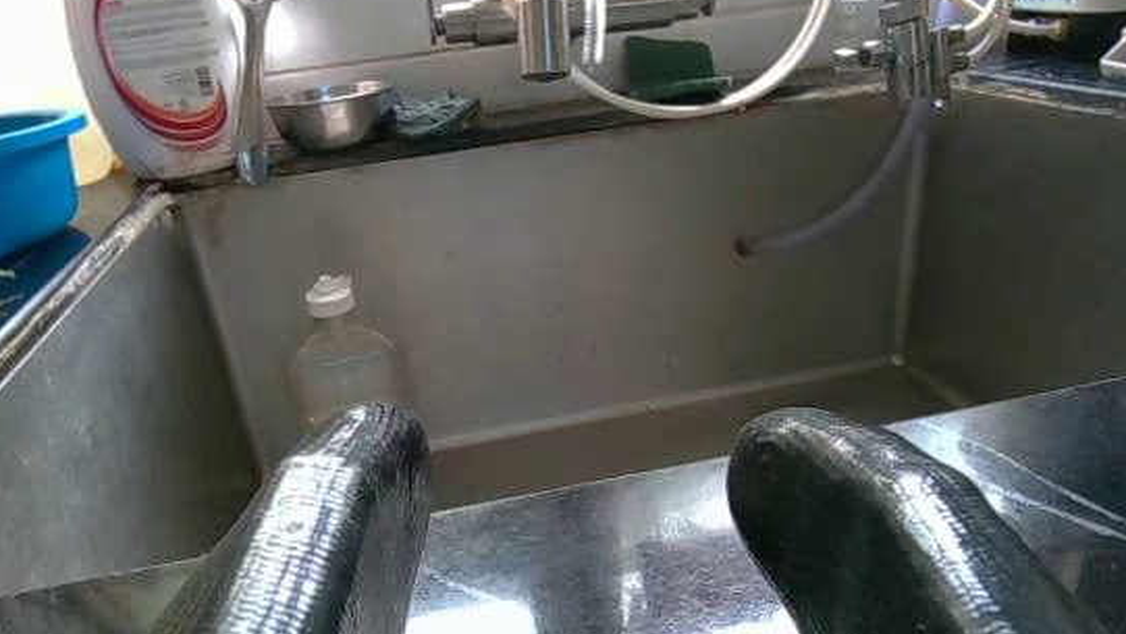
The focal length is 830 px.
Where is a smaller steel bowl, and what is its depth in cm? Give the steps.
Position in the image: (318, 119)
Endpoints: (277, 125), (392, 110)
Span in pixels = sqrt((392 - 277)**2 + (125 - 110)**2) = 116 px
Physical span ~ 7.5 cm
Depth = focal length * physical span / span in pixels = 830 * 7.5 / 116 = 53.7 cm
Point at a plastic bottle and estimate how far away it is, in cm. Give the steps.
Position in the image: (347, 364)
Endpoints: (294, 357), (383, 336)
Span in pixels = sqrt((383 - 294)**2 + (357 - 336)**2) = 91 px
Physical span ~ 5.7 cm
Depth = focal length * physical span / span in pixels = 830 * 5.7 / 91 = 52.0 cm
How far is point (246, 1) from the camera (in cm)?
51.9
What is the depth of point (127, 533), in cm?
35.3
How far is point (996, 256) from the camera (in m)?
0.550
